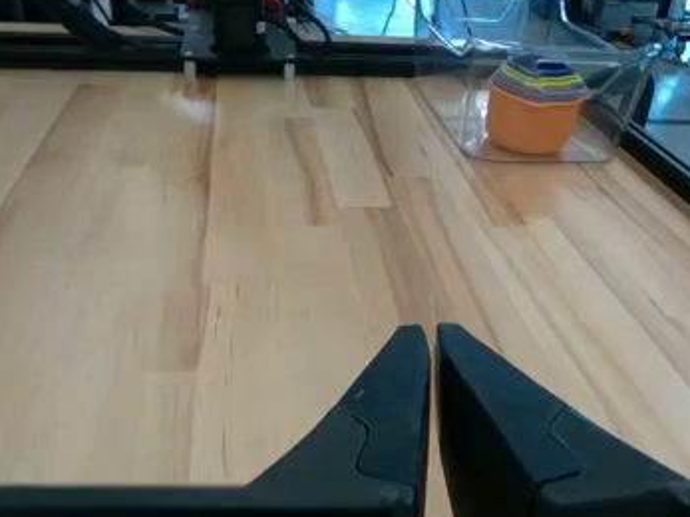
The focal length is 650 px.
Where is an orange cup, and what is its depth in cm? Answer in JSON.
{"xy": [531, 126], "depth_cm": 56.8}
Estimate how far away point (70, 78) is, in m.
0.664
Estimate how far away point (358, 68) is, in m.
0.753
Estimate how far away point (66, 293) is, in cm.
36.9
